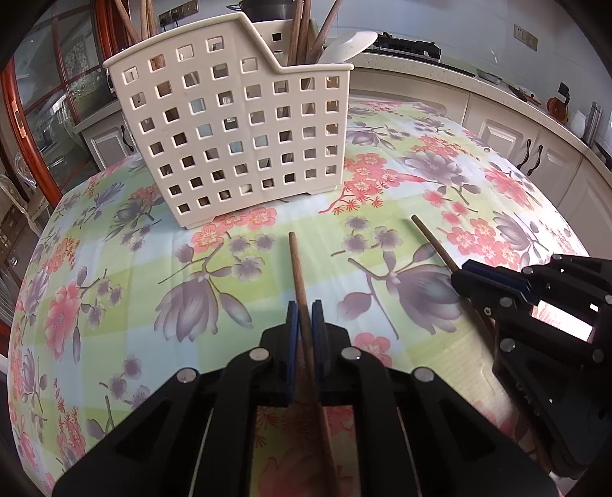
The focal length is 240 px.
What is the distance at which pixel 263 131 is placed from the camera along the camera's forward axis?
0.452ft

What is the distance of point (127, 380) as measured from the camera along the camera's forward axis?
0.337 feet

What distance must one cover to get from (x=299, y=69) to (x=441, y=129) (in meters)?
0.32

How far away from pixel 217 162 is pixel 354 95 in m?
0.53

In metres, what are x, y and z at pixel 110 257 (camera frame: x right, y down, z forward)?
(-0.184, 0.005, 0.168)

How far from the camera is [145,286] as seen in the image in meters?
0.15

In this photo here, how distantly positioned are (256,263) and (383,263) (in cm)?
8.6

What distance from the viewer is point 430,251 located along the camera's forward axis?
0.16 m

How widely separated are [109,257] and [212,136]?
0.15 m

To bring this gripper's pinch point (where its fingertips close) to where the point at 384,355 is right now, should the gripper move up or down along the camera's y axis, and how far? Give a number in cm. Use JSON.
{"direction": "down", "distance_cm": 2.2}

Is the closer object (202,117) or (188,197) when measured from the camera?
(202,117)

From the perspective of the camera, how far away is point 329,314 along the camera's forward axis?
13.3 cm

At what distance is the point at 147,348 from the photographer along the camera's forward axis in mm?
118

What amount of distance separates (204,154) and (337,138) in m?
0.09

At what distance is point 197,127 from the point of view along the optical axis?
0.395 feet

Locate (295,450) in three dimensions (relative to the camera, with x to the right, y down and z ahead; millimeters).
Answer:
(-5, 98, 86)

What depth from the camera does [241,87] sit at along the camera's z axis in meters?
0.11

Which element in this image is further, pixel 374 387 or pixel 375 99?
pixel 375 99

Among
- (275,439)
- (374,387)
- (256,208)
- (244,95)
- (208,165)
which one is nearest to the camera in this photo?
(374,387)

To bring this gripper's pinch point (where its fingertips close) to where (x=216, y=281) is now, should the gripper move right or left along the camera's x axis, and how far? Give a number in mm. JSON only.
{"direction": "left", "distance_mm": 59}

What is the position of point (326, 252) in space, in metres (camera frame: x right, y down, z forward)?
(0.015, 0.001, 0.159)

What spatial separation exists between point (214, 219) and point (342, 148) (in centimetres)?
11.8

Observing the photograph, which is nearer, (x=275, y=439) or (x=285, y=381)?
(x=285, y=381)

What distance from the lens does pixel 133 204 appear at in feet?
0.70

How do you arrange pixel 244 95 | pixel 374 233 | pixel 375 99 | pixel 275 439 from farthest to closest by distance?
pixel 375 99 > pixel 374 233 > pixel 244 95 > pixel 275 439

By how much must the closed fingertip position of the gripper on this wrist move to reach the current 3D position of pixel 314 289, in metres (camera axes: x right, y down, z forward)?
(0.006, -0.012, 0.012)

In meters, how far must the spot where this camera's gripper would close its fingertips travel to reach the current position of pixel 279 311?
0.01
